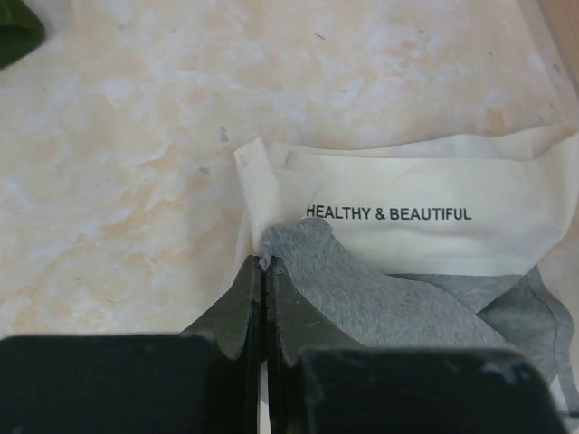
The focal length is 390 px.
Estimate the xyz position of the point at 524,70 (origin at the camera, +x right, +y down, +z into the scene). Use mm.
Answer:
(154, -96, 265)

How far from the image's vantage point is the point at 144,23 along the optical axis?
24.7 cm

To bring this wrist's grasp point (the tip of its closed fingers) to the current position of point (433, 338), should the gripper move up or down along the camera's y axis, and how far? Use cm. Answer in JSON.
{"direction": "down", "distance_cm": 4.3}

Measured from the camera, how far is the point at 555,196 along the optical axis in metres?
0.24

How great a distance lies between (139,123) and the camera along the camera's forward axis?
241mm

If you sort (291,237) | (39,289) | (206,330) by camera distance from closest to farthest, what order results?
(206,330), (291,237), (39,289)

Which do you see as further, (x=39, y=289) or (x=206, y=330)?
(x=39, y=289)

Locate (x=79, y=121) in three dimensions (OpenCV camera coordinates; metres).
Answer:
(-0.133, -0.061, 0.238)

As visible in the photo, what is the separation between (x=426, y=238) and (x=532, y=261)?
0.07m

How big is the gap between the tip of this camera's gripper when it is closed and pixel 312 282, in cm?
3.7

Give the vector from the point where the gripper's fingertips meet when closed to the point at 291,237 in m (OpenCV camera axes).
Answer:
(0.010, -0.011, 0.016)

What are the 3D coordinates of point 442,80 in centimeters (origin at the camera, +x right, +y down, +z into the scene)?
(10.0, -8.9, 26.0)

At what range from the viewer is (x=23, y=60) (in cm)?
23.9

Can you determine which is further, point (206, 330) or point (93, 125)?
point (93, 125)

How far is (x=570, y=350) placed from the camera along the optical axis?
25.0cm

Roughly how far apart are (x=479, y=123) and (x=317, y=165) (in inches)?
4.39

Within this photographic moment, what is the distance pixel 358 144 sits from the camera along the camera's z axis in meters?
0.25

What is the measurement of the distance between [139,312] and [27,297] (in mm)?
69

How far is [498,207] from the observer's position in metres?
0.24

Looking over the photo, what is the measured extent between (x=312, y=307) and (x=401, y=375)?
0.211ft

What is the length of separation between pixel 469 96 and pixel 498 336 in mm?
150

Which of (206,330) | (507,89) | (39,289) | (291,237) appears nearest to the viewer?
(206,330)

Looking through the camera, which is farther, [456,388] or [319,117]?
[319,117]

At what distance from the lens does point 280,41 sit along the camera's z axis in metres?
0.25

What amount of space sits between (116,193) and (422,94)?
0.21m

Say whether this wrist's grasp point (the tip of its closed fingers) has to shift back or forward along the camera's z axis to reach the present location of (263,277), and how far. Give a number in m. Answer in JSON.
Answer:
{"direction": "back", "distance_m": 0.029}

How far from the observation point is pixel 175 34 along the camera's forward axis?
24.8cm
